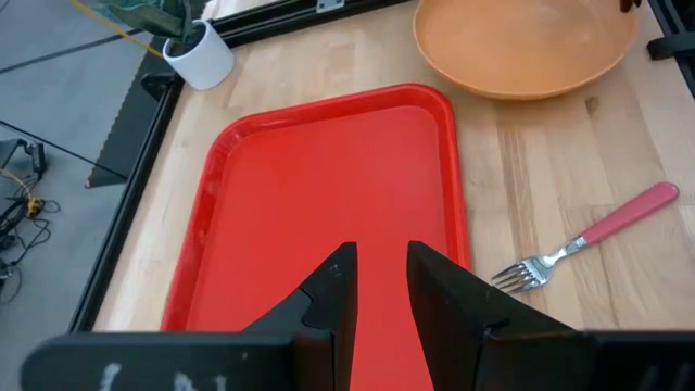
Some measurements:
The remaining forward travel before the fingers are even with the handle at [659, 196] is 20 centimetres.
For the fingers to line up with the tray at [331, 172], the hand should shift 4 centimetres left.
In the gripper's forward direction, the gap from the tips to the tray measures 35 centimetres.
The lateral move that lines the hand up with the handle at [659, 196] is 27 centimetres right.
